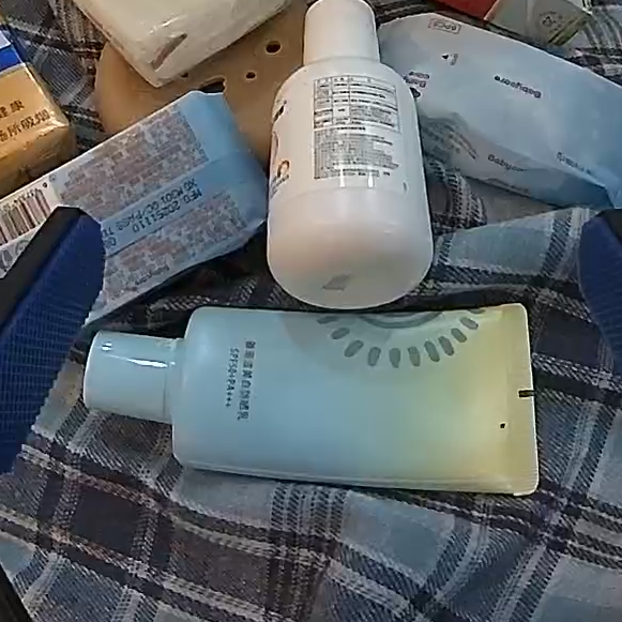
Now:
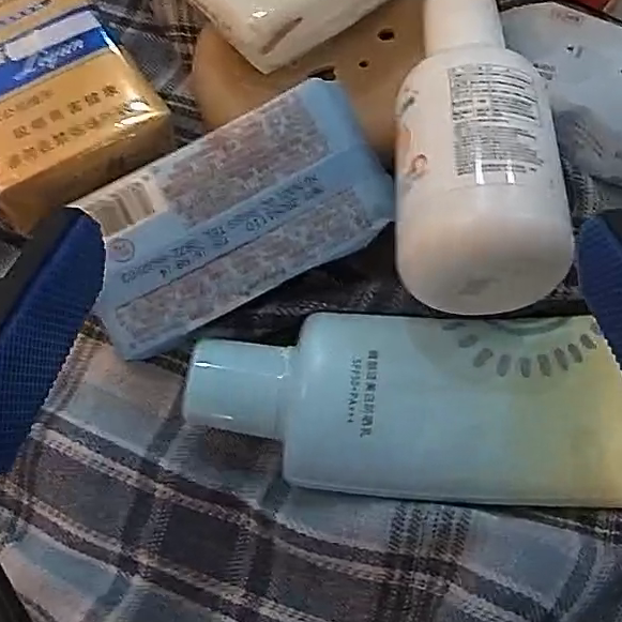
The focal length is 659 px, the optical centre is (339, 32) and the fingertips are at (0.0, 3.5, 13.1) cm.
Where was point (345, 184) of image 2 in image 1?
[220, 188]
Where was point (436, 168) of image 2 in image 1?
[296, 173]
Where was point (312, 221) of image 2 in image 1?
[191, 222]
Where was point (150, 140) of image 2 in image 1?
[54, 150]
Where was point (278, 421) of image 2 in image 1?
[165, 405]
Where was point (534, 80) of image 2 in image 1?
[399, 89]
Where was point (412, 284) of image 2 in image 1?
[283, 280]
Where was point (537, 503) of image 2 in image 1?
[411, 486]
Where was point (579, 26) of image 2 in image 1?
[457, 35]
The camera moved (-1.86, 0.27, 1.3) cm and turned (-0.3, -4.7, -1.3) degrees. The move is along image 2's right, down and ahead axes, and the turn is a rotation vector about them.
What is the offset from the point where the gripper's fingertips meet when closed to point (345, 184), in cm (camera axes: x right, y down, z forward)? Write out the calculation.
In image 1: (220, 188)
Lens distortion: small
Corrected for the turn = (220, 188) rotated by (0.3, 4.7, 1.3) degrees = (272, 180)
Disparity in x = 272 − 345 = -73 px
Pixels from centre = 272 − 339 = -67 px
Depth = (focal length × move right − pixels from centre × move ahead) / disparity = (659 × (-1.86) − (-67) × 1.3) / (-73) = (-1225.74 − (-87.1)) / (-73) = -1138.64 / (-73) = 15.6 cm
Right of the camera = (x − centre x) × depth / focal length = (345 − 339) × 15.6 / 659 = 0.1 cm
Down from the camera = (y − centre y) × depth / focal length = (184 − 32) × 15.6 / 659 = 3.6 cm
Offset = (right, down, depth) − fingertips = (0.1, 3.6, 15.6) − (0.0, 3.5, 13.1) = (0.1, 0.1, 2.5) cm
Between the fingers? no
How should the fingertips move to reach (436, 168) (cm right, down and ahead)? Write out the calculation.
In image 1: (296, 173)
Lens distortion: small
Corrected for the turn = (296, 173) rotated by (0.3, 4.7, 1.3) degrees = (347, 169)
Disparity in x = 347 − 436 = -89 px
Pixels from centre = 347 − 339 = 8 px
Depth = (focal length × move right − pixels from centre × move ahead) / disparity = (659 × (-1.86) − 8 × 1.3) / (-89) = (-1225.74 − 10.4) / (-89) = -1236.14 / (-89) = 13.9 cm
Right of the camera = (x − centre x) × depth / focal length = (436 − 339) × 13.9 / 659 = 2.0 cm
Down from the camera = (y − centre y) × depth / focal length = (168 − 32) × 13.9 / 659 = 2.9 cm
Offset = (right, down, depth) − fingertips = (2.0, 2.9, 13.9) − (0.0, 3.5, 13.1) = (2.0, -0.6, 0.8) cm
Between the fingers? maybe
